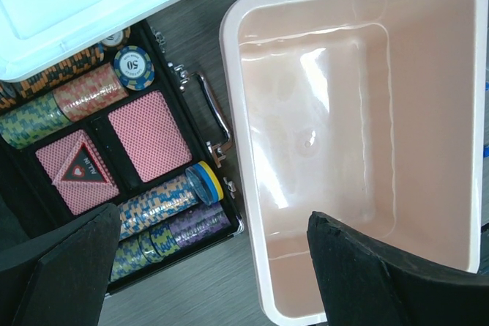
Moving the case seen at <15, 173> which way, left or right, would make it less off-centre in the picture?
right
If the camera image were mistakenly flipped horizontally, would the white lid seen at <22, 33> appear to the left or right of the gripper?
right
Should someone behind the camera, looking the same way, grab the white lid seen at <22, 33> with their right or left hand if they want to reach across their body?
right
